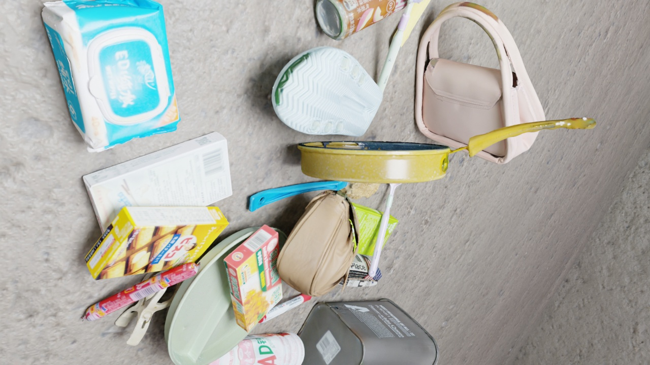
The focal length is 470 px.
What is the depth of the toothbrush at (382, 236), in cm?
83.9
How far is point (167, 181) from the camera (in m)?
0.520
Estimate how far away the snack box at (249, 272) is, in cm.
64.5
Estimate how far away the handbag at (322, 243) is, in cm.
69.1
